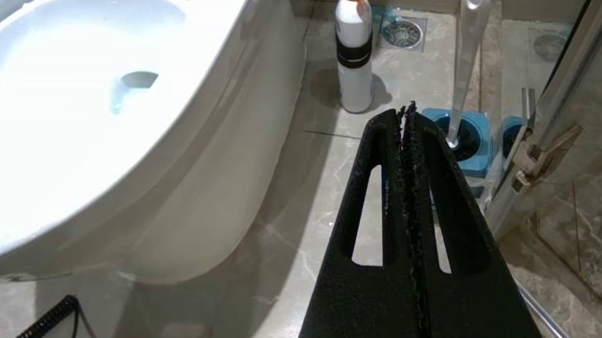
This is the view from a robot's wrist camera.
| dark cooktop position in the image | Not found. |
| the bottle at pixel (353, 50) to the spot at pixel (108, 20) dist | 357mm. |
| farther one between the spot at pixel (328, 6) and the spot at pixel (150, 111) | The spot at pixel (328, 6). |
